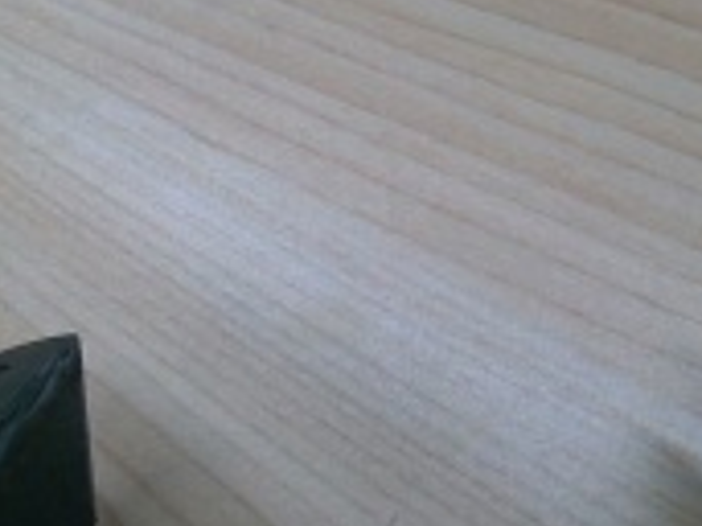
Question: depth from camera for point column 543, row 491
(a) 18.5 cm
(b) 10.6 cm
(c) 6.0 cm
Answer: b

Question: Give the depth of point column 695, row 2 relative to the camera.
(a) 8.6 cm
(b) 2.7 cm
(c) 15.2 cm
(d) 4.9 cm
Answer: c

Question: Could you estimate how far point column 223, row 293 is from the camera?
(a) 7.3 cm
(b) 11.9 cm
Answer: b

